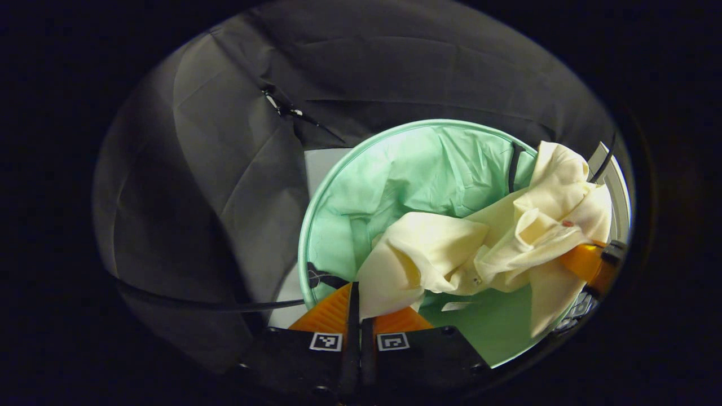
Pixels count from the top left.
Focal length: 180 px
- At what distance from the camera does the spot at pixel (331, 120) appear?
- 705 millimetres
- At what distance from the camera does the spot at pixel (291, 280) appear?
- 590 millimetres
- At what distance from the camera does the spot at pixel (207, 240) appear?
- 358 millimetres
